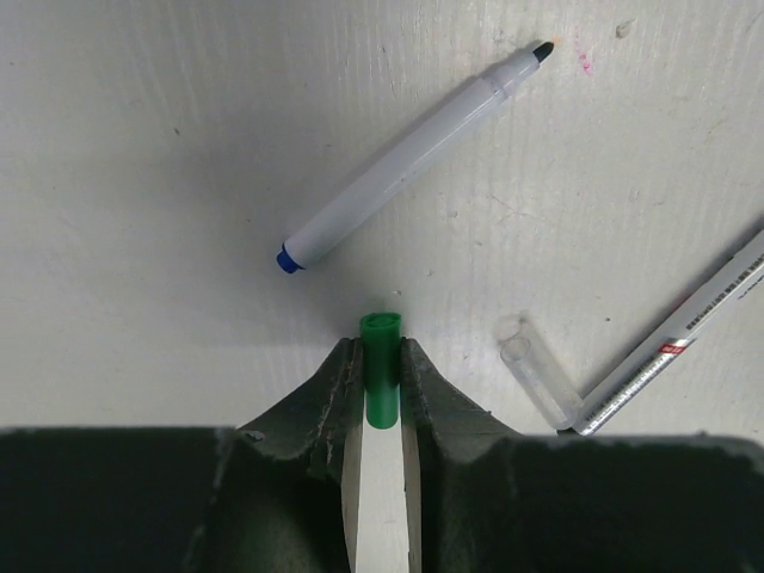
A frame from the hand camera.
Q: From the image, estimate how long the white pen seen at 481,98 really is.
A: 0.087 m end to end.
